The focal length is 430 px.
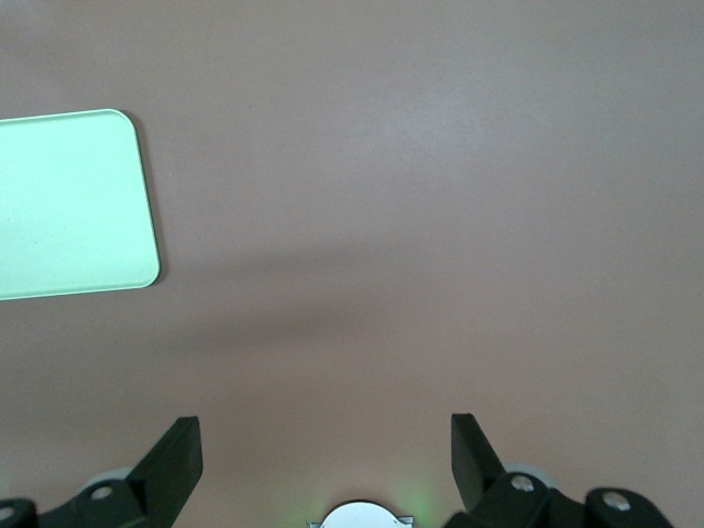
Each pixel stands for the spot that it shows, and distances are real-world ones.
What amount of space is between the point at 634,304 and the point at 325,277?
1.554 feet

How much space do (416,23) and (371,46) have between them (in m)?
0.068

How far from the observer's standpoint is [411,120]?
0.603 m

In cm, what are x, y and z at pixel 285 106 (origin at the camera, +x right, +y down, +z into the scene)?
(-9.9, -22.8, 60.6)

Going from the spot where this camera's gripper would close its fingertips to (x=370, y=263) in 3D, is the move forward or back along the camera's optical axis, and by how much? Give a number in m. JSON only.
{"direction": "forward", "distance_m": 0.483}

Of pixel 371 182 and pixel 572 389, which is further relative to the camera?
pixel 572 389

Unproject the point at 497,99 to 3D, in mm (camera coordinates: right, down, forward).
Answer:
(200, -233, 593)

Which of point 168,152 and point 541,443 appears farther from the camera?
point 541,443

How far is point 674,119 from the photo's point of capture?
589 mm

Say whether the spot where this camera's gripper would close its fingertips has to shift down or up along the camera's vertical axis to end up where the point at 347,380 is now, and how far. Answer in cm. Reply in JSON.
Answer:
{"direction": "down", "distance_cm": 12.5}

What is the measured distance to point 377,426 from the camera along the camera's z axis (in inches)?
27.57

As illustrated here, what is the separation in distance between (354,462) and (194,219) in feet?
1.561

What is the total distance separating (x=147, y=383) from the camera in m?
0.701

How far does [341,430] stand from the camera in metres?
0.705

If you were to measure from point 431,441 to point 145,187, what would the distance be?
0.605 metres

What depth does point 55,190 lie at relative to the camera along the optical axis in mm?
638

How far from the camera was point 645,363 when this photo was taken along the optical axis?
0.662 m

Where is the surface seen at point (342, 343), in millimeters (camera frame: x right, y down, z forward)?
(-19, 123, 674)

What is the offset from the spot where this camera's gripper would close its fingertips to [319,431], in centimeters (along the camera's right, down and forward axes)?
(-4.8, 21.7, 54.3)

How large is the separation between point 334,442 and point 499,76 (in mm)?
619

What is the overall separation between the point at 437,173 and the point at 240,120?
0.294m

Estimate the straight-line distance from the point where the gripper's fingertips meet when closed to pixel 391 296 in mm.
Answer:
496

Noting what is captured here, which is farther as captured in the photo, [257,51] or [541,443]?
[541,443]

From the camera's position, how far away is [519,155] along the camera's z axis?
60.7 cm

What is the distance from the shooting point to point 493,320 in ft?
2.157
